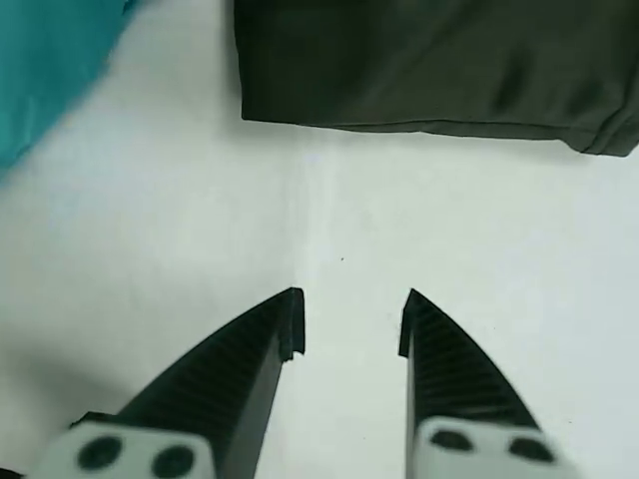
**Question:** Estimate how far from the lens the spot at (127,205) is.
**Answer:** 20.3 centimetres.

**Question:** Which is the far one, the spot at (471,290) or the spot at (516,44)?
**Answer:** The spot at (471,290).

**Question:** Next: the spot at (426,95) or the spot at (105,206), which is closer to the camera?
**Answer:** The spot at (426,95).

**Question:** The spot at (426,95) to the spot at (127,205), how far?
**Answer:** 13.7 centimetres.

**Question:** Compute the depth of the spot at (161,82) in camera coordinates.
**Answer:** 18.3 centimetres.

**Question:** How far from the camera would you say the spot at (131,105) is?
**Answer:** 18.7 centimetres.

